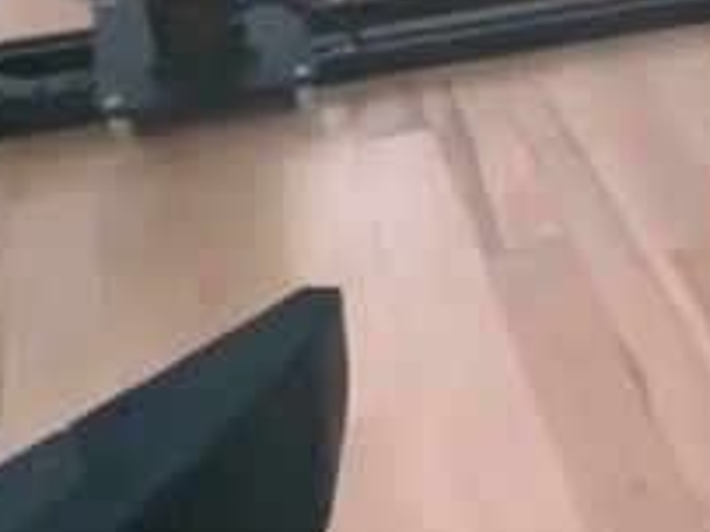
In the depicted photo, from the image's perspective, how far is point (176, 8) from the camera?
65.9 centimetres

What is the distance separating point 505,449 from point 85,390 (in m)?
0.20

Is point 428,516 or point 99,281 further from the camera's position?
point 99,281

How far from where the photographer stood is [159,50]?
2.241 ft

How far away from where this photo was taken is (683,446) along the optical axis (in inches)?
19.30

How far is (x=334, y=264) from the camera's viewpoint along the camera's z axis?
592mm

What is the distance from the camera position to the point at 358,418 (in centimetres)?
52.0

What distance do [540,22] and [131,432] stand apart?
661 millimetres

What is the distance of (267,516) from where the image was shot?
0.296 feet

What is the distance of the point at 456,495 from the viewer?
1.593 ft

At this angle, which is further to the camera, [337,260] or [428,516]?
[337,260]

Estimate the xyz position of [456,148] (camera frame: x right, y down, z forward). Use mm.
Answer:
(60, -68, 647)

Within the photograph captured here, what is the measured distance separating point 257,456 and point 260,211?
54.2 cm

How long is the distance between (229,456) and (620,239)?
525mm

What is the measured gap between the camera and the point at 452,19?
2.354 ft

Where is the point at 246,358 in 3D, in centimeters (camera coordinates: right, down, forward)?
(-0.8, 0.7, 9.2)

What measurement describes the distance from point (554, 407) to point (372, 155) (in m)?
0.20

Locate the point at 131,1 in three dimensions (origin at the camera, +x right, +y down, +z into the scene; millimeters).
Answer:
(-136, -165, 722)

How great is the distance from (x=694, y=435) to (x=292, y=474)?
0.43 metres

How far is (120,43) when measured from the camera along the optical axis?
69.9cm
